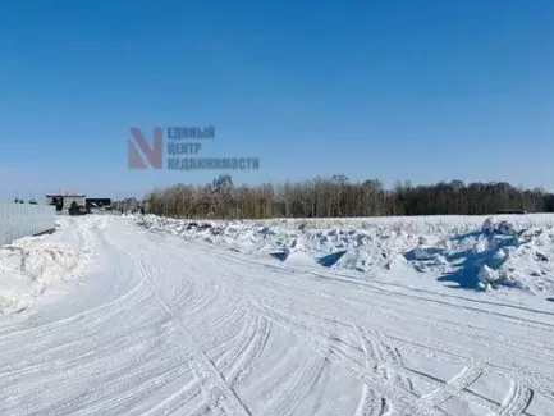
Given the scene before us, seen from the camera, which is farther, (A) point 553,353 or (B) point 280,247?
(B) point 280,247

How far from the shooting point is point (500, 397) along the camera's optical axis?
590 centimetres

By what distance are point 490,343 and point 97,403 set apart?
5391 mm

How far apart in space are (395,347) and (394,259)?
9.62m

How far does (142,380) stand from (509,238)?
599 inches

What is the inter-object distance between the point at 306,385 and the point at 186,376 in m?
1.30

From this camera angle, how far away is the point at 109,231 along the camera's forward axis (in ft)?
136

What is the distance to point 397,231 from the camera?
1264 inches

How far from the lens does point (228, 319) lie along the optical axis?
9.66 meters

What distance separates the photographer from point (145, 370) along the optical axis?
255 inches

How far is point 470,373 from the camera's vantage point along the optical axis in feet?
22.1

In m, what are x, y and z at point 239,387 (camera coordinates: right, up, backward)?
(-0.44, -1.82, -5.97)

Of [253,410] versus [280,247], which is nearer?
[253,410]

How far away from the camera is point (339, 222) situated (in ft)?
158

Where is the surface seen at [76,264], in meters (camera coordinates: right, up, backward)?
(-6.48, -1.78, -17.36)

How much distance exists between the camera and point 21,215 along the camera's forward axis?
97.5 ft

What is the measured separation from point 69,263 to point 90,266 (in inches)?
33.2

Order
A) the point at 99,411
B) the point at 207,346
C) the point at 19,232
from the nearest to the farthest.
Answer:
1. the point at 99,411
2. the point at 207,346
3. the point at 19,232

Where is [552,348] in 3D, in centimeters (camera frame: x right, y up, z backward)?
(347, -178, -808)

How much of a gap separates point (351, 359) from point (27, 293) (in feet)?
24.0

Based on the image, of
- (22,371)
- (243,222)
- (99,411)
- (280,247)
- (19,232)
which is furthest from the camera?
(243,222)

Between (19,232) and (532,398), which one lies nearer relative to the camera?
(532,398)

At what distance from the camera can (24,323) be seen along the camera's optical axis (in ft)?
29.6
